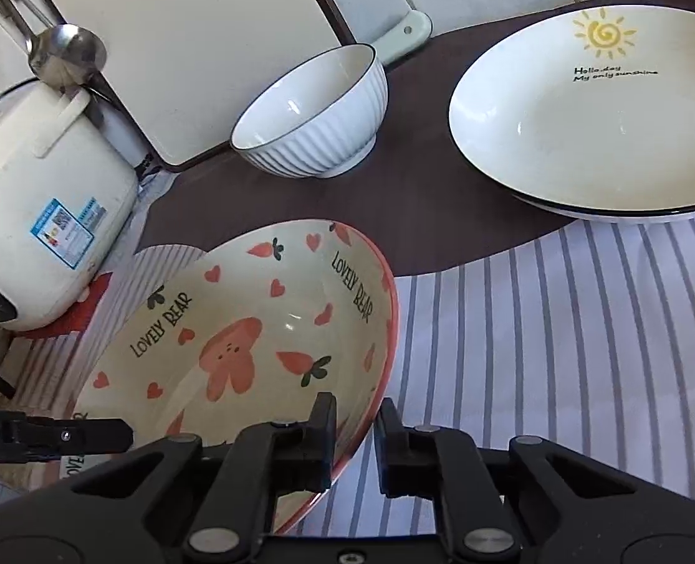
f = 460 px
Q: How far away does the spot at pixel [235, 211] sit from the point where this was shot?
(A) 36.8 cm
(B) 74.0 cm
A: (A)
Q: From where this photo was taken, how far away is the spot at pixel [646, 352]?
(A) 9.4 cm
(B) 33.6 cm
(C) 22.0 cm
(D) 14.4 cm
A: (D)
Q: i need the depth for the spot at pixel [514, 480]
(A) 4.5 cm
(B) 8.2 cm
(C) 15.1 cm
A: (B)
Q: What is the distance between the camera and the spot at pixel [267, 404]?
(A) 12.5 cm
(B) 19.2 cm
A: (B)
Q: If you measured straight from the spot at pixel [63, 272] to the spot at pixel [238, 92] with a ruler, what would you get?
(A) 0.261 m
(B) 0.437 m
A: (A)
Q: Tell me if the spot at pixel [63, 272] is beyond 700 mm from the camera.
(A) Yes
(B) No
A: (B)
